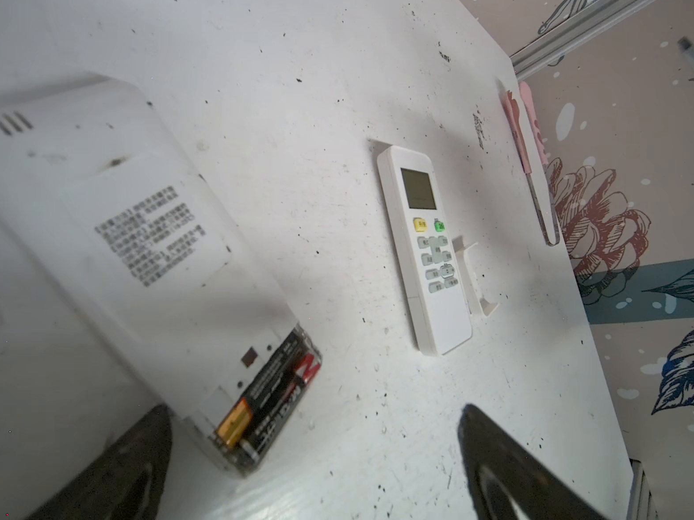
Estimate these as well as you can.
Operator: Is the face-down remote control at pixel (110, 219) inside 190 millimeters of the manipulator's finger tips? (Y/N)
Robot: Y
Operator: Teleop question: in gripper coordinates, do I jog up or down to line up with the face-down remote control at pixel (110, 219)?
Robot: up
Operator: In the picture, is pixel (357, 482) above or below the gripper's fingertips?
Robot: below
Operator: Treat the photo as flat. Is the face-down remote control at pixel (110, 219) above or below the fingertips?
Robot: above
